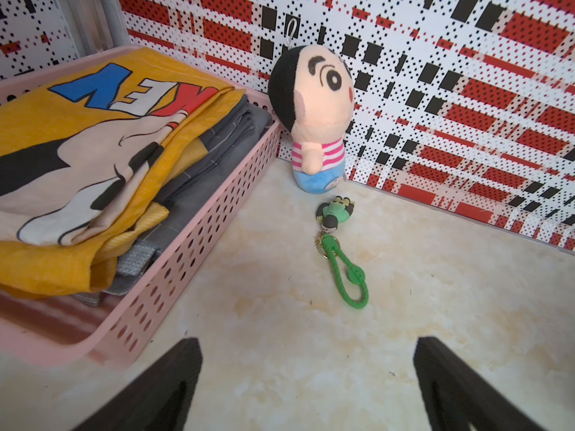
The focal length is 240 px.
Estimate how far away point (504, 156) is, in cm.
39.2
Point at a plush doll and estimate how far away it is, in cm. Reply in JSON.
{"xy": [311, 86], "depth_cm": 25.7}
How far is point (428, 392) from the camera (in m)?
0.087
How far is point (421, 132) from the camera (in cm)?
38.7
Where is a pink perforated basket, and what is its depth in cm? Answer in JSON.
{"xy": [69, 325], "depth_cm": 19.8}
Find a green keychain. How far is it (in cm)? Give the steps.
Pixel: (333, 213)
Endpoints: (331, 201), (347, 303)
Size in pixels = sqrt((347 - 331)**2 + (303 - 201)**2) = 103 px
Physical size ~ 12.8 cm
Distance = focal length * physical size / size in pixels = 240 * 12.8 / 103 = 29.8 cm
